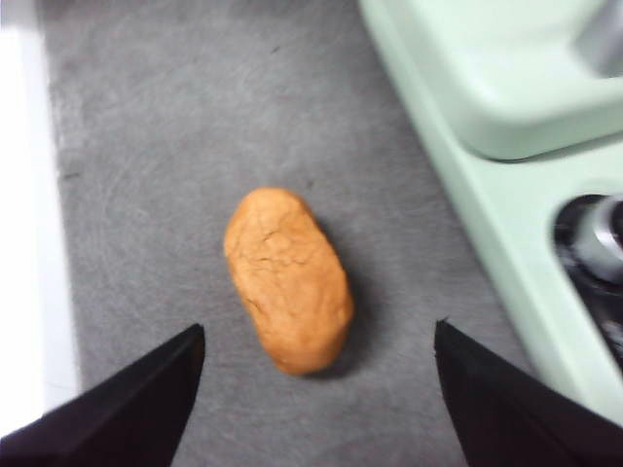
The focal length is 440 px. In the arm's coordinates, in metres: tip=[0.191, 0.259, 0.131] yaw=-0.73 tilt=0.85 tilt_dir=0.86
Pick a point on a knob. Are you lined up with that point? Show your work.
Knob: pixel (598, 242)
Going straight down, the gripper lands at: (321, 391)
Offset right in the image ≈ 0.109 m
Offset up in the image ≈ 0.048 m
Image right, in the arm's axes = (cos(yaw), sin(yaw)) = (cos(-0.73), sin(-0.73)) = (0.745, -0.667)
Image up, in the arm's axes = (-sin(yaw), cos(yaw)) = (0.667, 0.745)
Move = offset right × image right + offset up × image up = 0.109 × (0.745, -0.667) + 0.048 × (0.667, 0.745) = (0.113, -0.037) m
Goal = tip + move = (0.191, 0.259) + (0.113, -0.037) = (0.304, 0.222) m
Distance to move = √(0.113² + (-0.037)²) = 0.119 m
Lined up (within 0.02 m)? 0.119 ≥ 0.02, so no
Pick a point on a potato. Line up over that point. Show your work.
Potato: pixel (288, 276)
Going straight down, the gripper lands at: (321, 391)
Offset right in the image ≈ -0.015 m
Offset up in the image ≈ 0.043 m
Image right, in the arm's axes = (cos(yaw), sin(yaw)) = (cos(-0.73), sin(-0.73)) = (0.745, -0.667)
Image up, in the arm's axes = (-sin(yaw), cos(yaw)) = (0.667, 0.745)
Move = offset right × image right + offset up × image up = -0.015 × (0.745, -0.667) + 0.043 × (0.667, 0.745) = (0.018, 0.042) m
Goal = tip + move = (0.191, 0.259) + (0.018, 0.042) = (0.209, 0.301) m
Distance to move = √(0.018² + 0.042²) = 0.046 m
Already lined up (within 0.02 m)? 0.046 ≥ 0.02, so no
